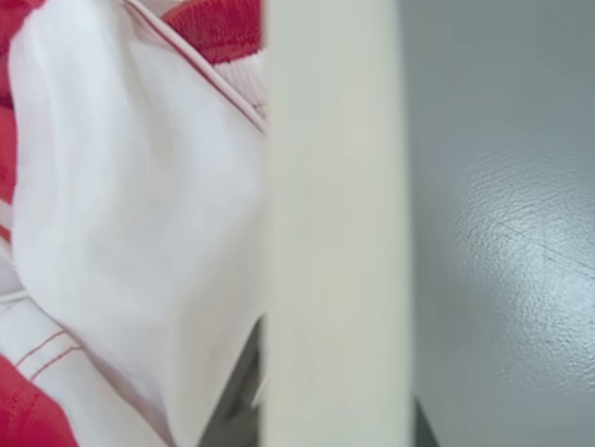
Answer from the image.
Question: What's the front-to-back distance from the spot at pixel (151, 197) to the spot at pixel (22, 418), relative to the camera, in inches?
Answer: 0.8

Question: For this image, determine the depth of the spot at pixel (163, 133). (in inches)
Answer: 5.3

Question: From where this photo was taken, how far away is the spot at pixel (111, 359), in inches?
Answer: 5.5

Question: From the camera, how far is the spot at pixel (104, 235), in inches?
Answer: 5.2

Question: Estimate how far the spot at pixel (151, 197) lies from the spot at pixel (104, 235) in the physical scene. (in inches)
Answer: 0.5

